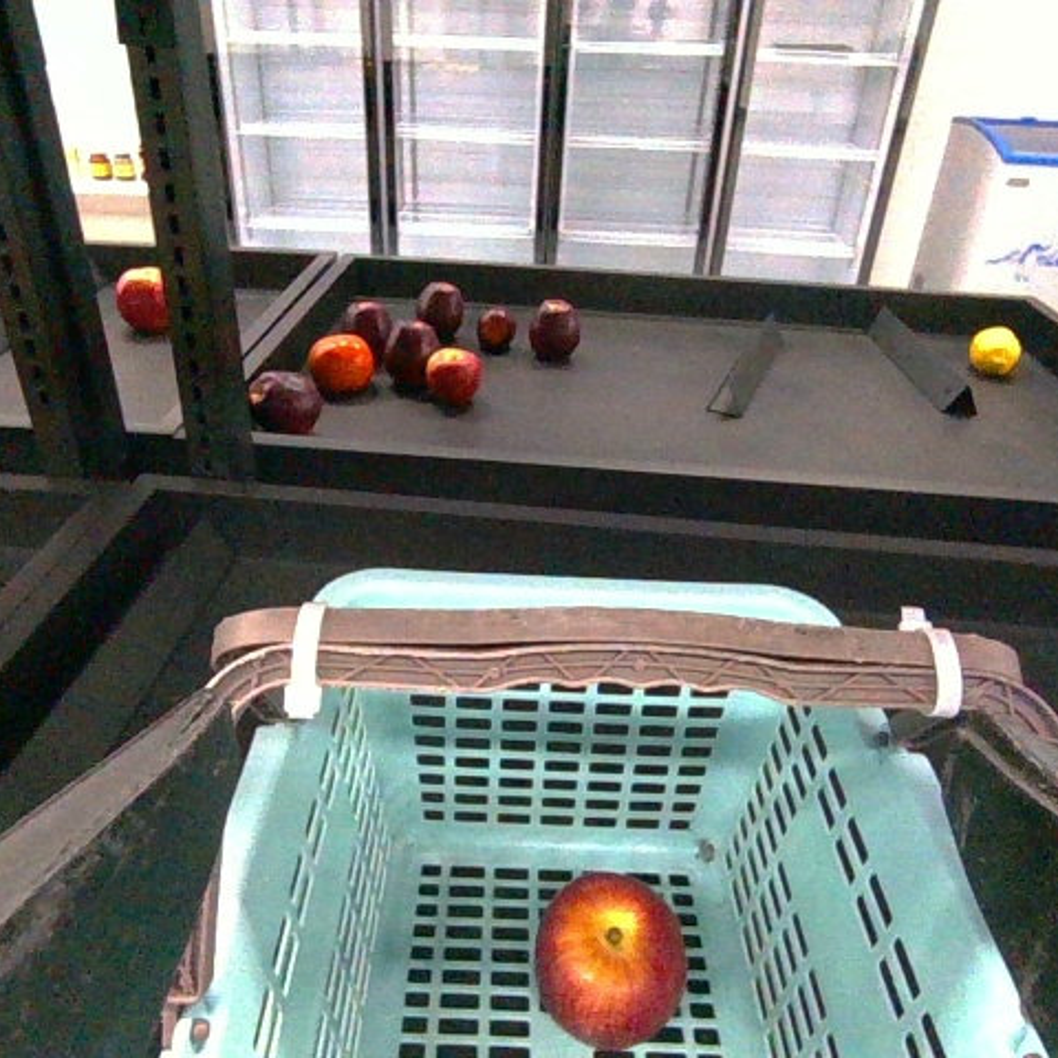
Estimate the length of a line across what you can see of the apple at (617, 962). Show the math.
Real size ~ 7.7 cm
Endpoints: (538, 962), (686, 962)
Size in pixels = 686 - 538 = 148 px
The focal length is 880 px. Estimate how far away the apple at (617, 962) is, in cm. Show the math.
Distance = focal length * real size / size in pixels = 880 * 7.7 / 148 = 45.8 cm
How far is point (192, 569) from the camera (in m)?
0.801
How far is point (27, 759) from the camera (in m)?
0.599
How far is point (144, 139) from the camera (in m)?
0.669
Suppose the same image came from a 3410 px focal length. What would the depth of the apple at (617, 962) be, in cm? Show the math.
Distance = focal length * real size / size in pixels = 3410 * 7.7 / 148 = 177.4 cm
